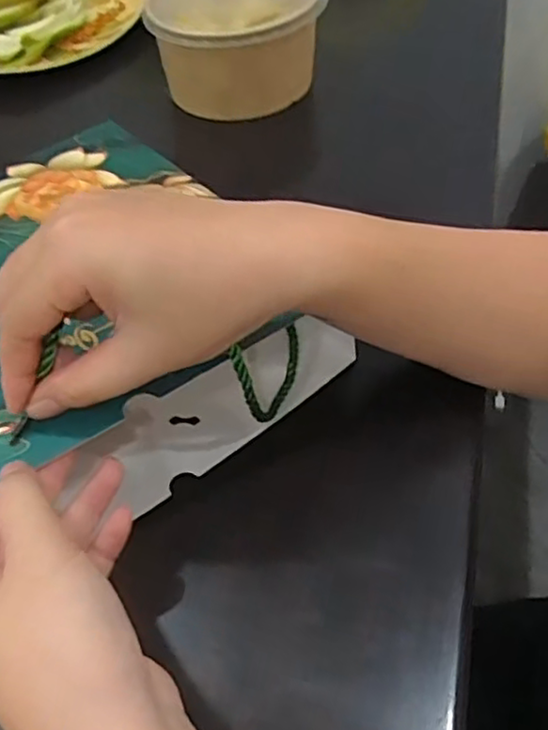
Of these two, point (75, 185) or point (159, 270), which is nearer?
point (159, 270)

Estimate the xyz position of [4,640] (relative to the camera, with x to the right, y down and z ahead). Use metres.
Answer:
(-0.084, 0.086, 0.195)

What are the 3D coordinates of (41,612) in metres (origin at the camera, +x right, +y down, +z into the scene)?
(-0.073, 0.078, 0.198)

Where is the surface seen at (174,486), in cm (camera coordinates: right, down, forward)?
(-5.2, 6.4, 33.7)

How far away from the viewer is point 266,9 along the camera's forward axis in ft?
1.78

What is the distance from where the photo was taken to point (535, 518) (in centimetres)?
107.6

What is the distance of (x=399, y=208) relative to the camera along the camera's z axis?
851 millimetres

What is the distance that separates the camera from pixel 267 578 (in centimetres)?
30.6

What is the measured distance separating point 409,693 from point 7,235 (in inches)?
12.50

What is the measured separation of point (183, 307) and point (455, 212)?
27.78 inches

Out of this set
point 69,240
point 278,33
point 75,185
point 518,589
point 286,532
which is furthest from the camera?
point 518,589

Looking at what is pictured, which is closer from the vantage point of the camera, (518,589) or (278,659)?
(278,659)

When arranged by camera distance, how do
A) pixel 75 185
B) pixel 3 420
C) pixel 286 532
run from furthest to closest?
pixel 75 185, pixel 286 532, pixel 3 420

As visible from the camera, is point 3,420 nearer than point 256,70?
Yes

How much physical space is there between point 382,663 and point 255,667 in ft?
0.18

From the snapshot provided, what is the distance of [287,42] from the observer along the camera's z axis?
52.1cm

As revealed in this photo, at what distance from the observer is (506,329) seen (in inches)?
12.85

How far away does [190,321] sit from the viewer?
0.24m

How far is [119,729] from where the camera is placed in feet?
0.59

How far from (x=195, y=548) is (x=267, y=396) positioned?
0.10 m

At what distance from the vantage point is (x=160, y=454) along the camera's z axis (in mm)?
351

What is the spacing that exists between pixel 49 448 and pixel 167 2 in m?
0.42

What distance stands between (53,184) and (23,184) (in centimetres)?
1.9
